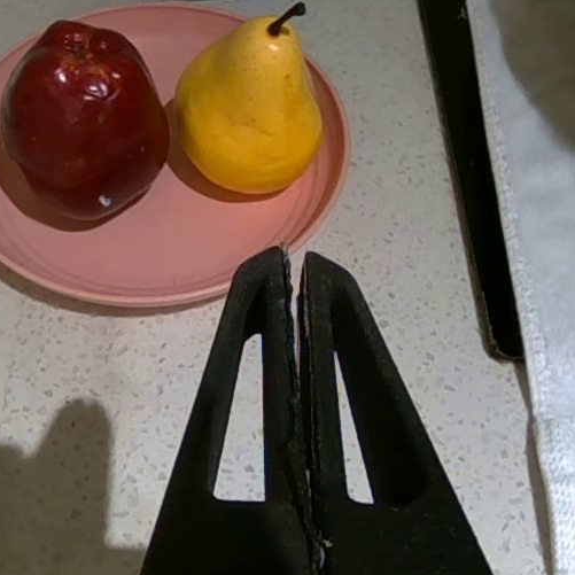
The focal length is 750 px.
**Viewing this image upside down (turned, not mirrored), which side of the pear is the apple on, left or right?
A: right B: left**
A

**Which way, left or right, would the pear travel in the picture if someone kicked it straight at the apple?
A: right B: left**
B

**If the image were cropped to keep only x < width / 2, would the pink plate seen at x=156, y=258 be cut out?
A: yes B: no**
B

